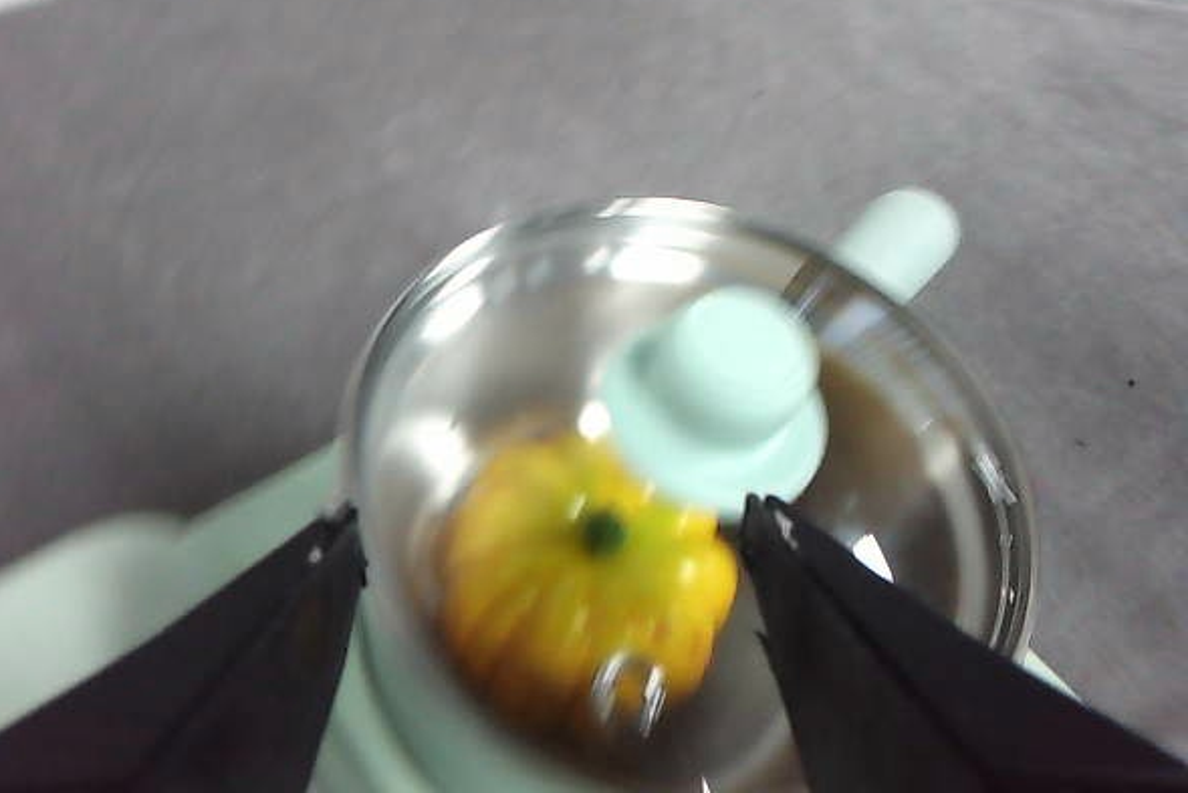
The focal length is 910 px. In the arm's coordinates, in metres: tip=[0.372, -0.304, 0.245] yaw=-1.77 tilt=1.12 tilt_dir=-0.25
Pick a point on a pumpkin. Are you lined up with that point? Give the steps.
Pumpkin: pixel (583, 582)
Where the gripper would land, going straight down: (526, 735)
Error right in the picture ~ 0.014 m
Error up in the picture ~ 0.040 m
Picture right, in the arm's axes = (cos(yaw), sin(yaw)) = (cos(-1.77), sin(-1.77)) = (-0.198, -0.980)
Picture up, in the arm's axes = (-sin(yaw), cos(yaw)) = (0.980, -0.198)
Move = error right * picture right + error up * picture up = 0.014 * (-0.198, -0.980) + 0.040 * (0.980, -0.198) = (0.036, -0.022) m
Target = tip + move = (0.372, -0.304) + (0.036, -0.022) = (0.408, -0.326) m
Length of the move = sqrt(0.036**2 + (-0.022)**2) = 0.042 m
Lined up (within 0.02 m)? 0.042 >= 0.02, so no
